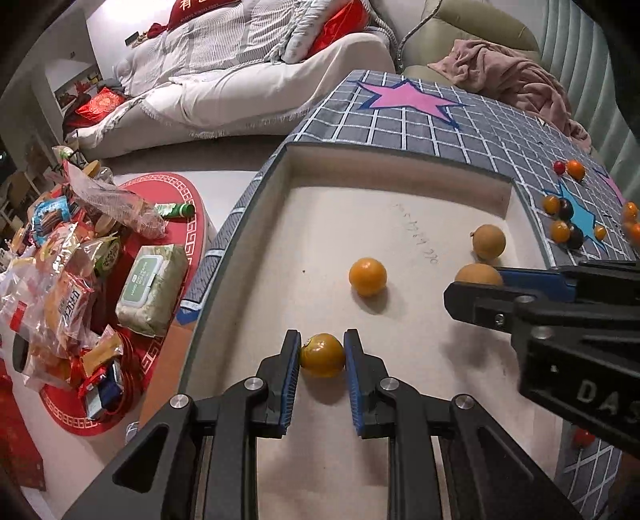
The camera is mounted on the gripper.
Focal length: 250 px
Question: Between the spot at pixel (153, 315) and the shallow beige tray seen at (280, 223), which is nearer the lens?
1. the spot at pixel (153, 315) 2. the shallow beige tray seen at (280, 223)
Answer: 2

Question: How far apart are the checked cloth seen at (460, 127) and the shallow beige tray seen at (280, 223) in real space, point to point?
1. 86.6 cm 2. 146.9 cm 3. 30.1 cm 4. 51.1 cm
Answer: 3

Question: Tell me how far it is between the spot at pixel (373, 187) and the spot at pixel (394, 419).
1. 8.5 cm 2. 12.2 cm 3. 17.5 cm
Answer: 3

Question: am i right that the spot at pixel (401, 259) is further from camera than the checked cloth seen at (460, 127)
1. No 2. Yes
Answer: 1

